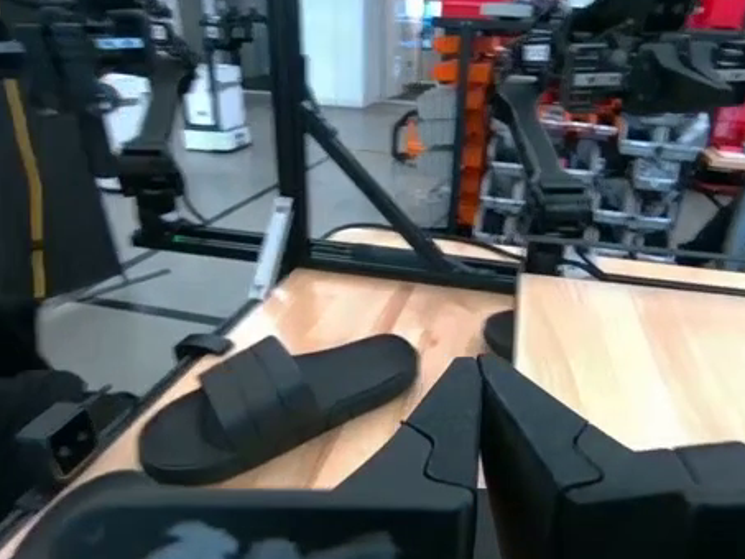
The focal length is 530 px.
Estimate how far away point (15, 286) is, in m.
2.08
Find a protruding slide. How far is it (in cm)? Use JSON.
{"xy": [277, 397], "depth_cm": 42.9}
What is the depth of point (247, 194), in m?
3.32
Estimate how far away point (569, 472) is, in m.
0.06
